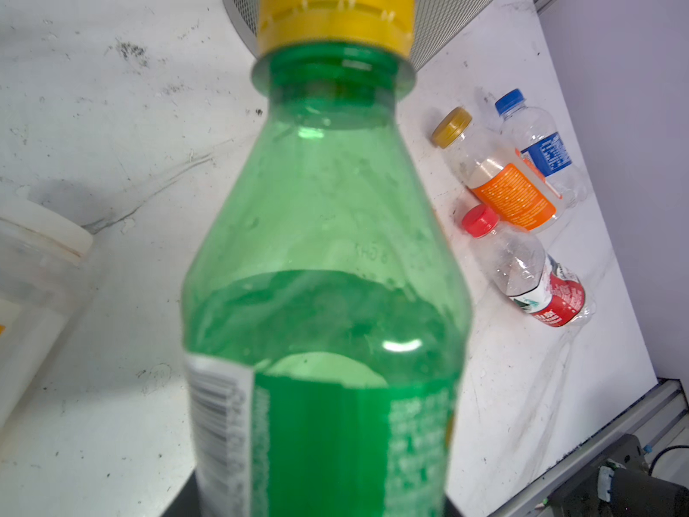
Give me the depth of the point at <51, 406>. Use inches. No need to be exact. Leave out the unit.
6

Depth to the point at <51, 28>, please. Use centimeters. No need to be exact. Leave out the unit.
18

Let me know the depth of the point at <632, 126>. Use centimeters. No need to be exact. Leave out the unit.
57

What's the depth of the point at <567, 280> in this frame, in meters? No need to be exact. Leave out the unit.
0.36

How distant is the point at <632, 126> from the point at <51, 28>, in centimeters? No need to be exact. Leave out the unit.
81

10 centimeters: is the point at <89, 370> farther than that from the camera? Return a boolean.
true

